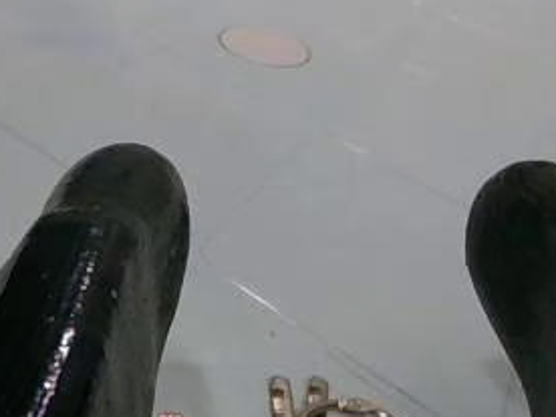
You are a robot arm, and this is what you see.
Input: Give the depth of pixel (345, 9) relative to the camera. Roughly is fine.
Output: 0.52 meters
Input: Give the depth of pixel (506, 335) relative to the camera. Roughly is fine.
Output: 0.10 meters
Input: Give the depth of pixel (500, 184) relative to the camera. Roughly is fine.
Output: 0.10 meters
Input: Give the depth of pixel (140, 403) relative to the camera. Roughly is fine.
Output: 0.08 meters
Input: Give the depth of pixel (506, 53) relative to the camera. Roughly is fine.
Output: 0.51 meters
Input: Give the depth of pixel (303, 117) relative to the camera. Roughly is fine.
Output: 0.37 meters
